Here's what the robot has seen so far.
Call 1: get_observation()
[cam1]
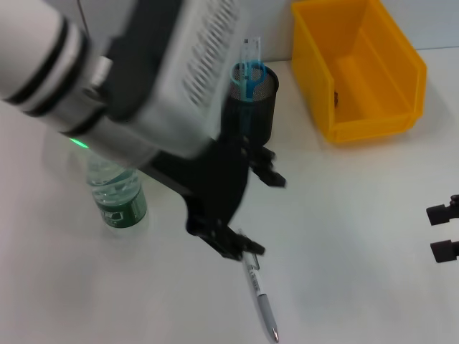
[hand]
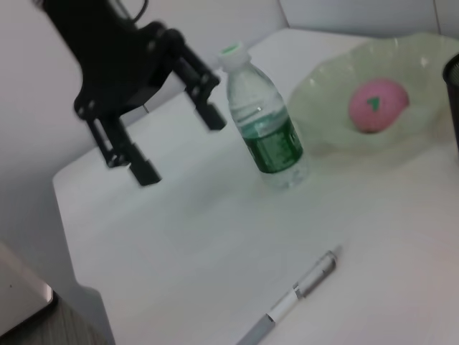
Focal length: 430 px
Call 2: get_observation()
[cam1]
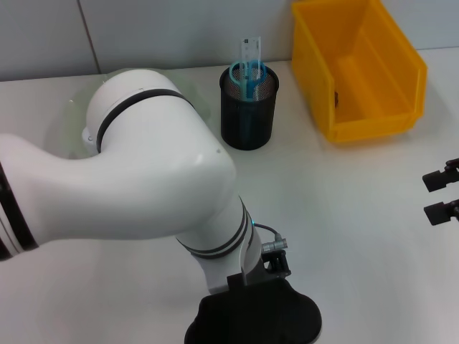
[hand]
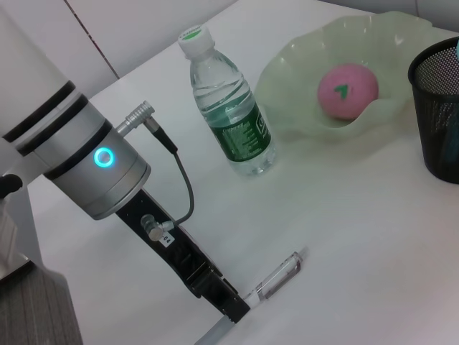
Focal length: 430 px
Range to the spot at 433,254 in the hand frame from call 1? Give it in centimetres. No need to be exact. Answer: 37 centimeters
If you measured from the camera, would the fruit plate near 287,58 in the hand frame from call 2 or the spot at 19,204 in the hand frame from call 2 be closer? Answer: The fruit plate near 287,58 in the hand frame from call 2
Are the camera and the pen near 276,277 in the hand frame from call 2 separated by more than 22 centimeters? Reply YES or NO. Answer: YES
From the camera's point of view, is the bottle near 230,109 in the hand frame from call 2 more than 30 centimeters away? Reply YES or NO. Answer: YES
